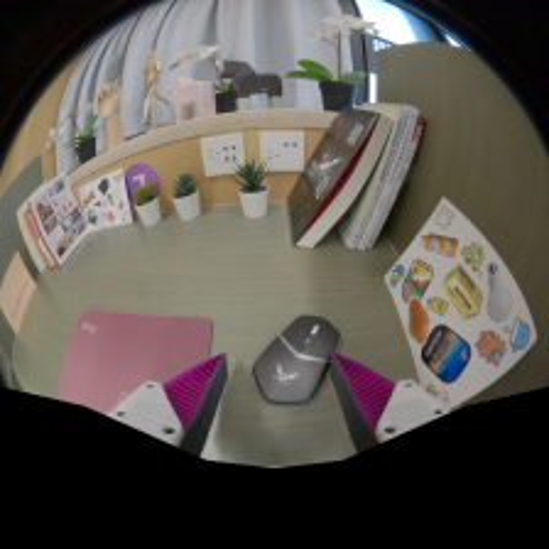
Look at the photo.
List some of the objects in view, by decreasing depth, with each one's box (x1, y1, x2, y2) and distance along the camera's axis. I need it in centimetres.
book: [78, 169, 132, 233]; 42.0 cm
small potted succulent: [135, 184, 162, 225]; 39.9 cm
purple round card: [125, 164, 159, 201]; 39.8 cm
small potted succulent: [172, 174, 201, 221]; 39.3 cm
white power outlet: [201, 132, 245, 176]; 38.3 cm
white power outlet: [260, 132, 304, 172]; 38.1 cm
small potted succulent: [233, 159, 270, 218]; 37.8 cm
book: [338, 103, 419, 250]; 31.5 cm
book: [358, 115, 426, 250]; 26.3 cm
book: [287, 108, 392, 248]; 23.6 cm
black computer mouse: [252, 316, 341, 404]; 17.6 cm

